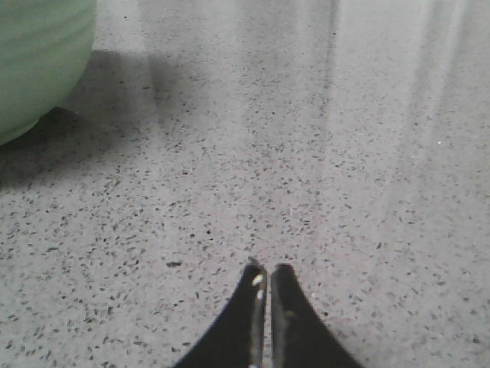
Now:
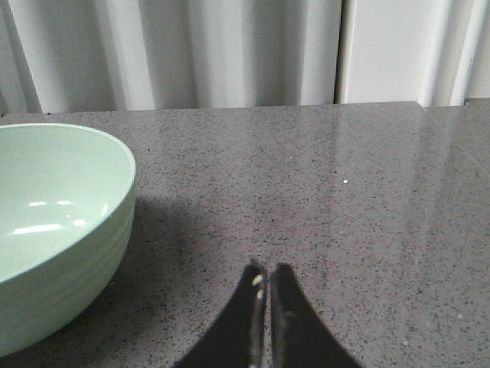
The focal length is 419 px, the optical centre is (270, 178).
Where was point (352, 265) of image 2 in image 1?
[352, 101]
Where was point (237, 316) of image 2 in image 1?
on the gripper
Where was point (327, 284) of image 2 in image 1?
[323, 114]
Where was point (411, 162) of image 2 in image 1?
[418, 27]
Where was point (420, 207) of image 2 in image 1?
[429, 59]
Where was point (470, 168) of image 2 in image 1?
[483, 32]
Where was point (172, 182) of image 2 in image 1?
[151, 40]
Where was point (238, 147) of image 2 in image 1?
[225, 16]
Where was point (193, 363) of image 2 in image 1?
on the gripper
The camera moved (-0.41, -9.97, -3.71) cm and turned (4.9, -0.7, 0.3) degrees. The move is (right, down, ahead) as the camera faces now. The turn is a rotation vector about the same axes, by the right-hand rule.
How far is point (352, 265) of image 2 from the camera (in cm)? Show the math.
Match in image 1: (352, 101)
Lens distortion: small
With the camera's turn undone = (352, 101) rotated by (-4.9, 0.7, -0.3) degrees = (356, 137)
Parallax in y = 137 - 265 = -128 px
Pixels from centre = 137 - 178 = -41 px
Depth = (focal length * move down - pixels from centre * move ahead) / parallax = (419 * (-9.97) - (-41) * (-3.71)) / (-128) = (-4177.43 - 152.11) / (-128) = -4329.54 / (-128) = 33.8 cm
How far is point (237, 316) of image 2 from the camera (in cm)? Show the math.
Match in image 1: it moves with the camera, so can't triangulate
Estimated depth: about 8.5 cm
